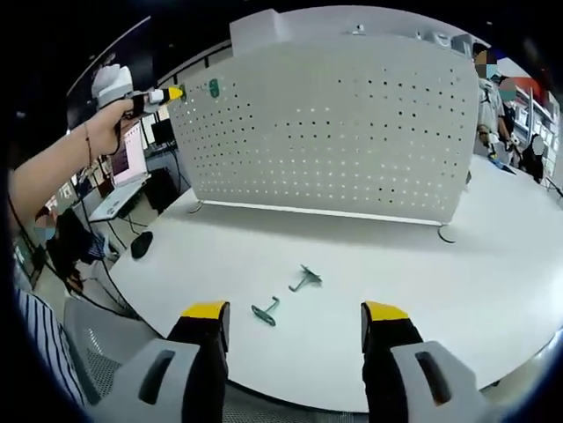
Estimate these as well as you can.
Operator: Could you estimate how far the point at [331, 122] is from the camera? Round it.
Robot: 12 inches
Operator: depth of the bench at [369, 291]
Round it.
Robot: 10 inches
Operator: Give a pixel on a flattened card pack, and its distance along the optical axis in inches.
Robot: This photo doesn't show any flattened card pack.
